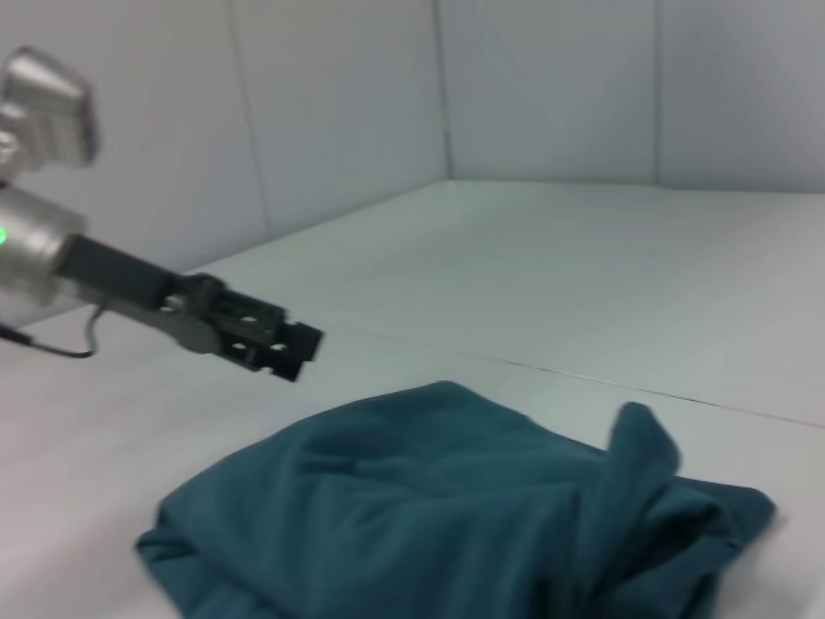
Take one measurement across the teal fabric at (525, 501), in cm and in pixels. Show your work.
True size ≈ 31.9 cm
Opposite edges: (164, 501), (768, 501)
Apparent size = 768 - 164 = 604 px
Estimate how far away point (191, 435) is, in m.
0.58
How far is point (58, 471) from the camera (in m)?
0.56
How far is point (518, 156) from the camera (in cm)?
127.3
